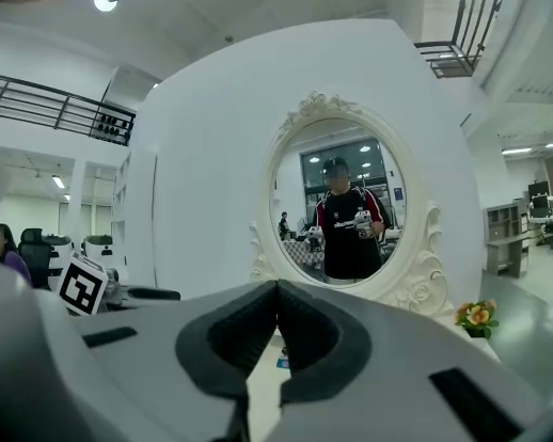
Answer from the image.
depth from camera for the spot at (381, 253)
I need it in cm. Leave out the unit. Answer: 43.3
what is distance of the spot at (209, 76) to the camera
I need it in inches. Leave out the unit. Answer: 32.7
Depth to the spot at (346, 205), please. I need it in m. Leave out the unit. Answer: 0.489
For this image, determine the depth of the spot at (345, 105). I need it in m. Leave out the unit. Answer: 0.407
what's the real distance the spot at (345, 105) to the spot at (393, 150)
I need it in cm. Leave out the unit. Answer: 20.6
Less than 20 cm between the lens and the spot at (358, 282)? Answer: no
